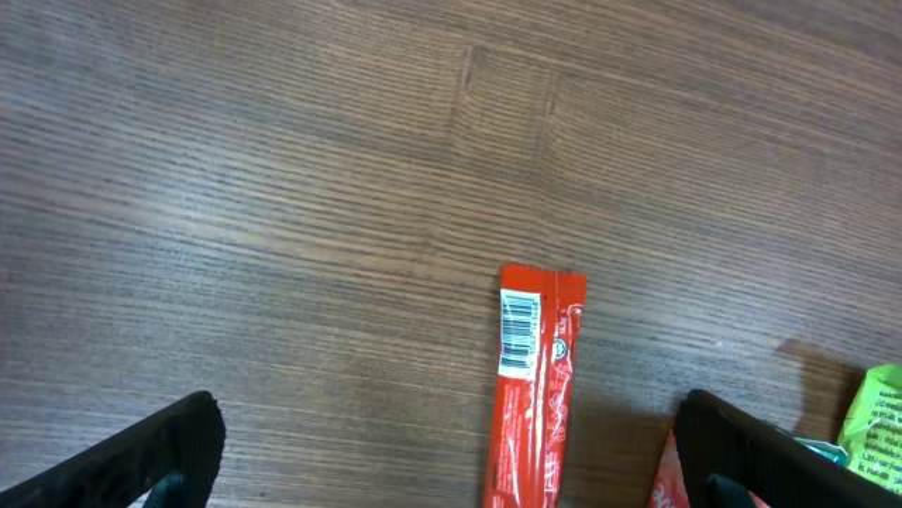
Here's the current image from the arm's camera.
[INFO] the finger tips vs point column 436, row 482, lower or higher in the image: higher
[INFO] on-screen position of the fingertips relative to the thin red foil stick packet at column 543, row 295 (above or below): below
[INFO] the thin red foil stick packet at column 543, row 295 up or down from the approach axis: down
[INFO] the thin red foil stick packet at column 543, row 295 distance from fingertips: 9.2 cm
